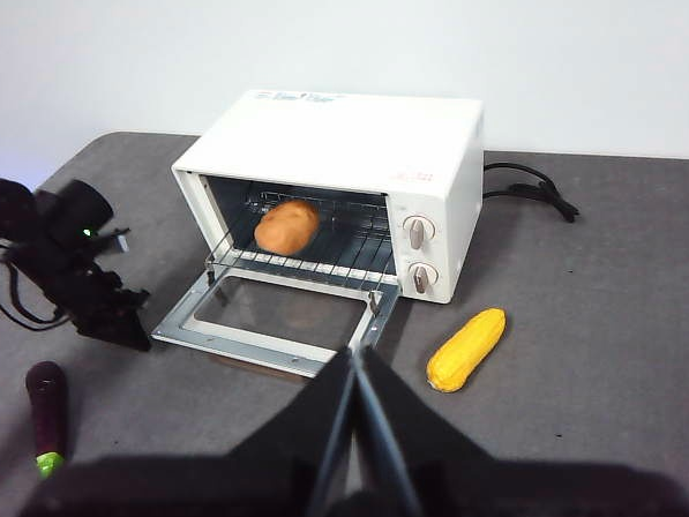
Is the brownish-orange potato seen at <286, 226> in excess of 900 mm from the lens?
No
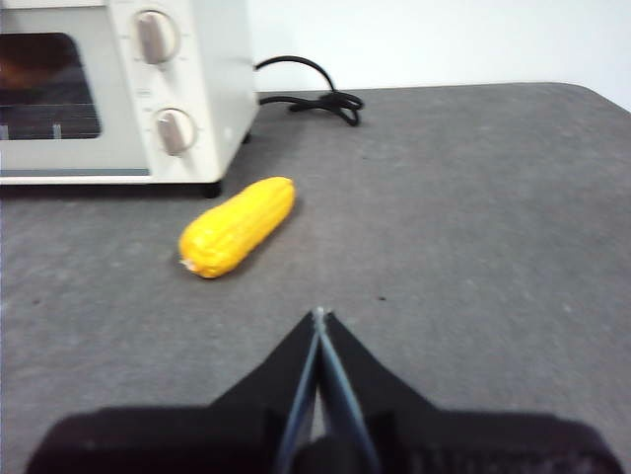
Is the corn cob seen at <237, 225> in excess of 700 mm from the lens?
No
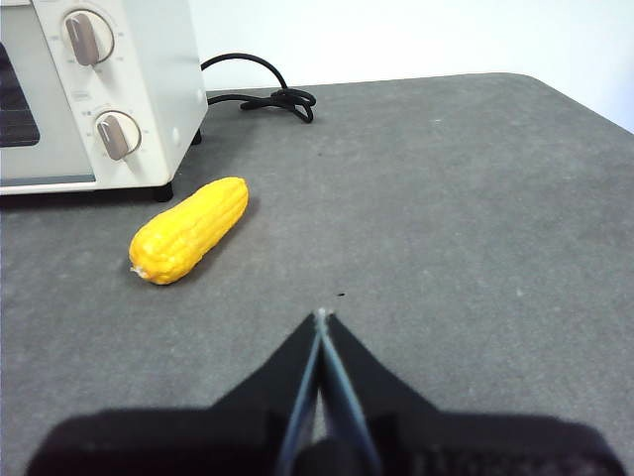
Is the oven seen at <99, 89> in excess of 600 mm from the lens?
No
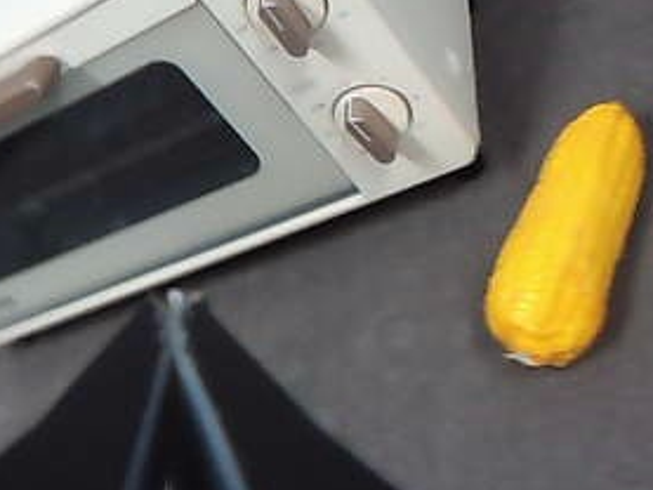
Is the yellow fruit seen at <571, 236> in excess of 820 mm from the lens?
No
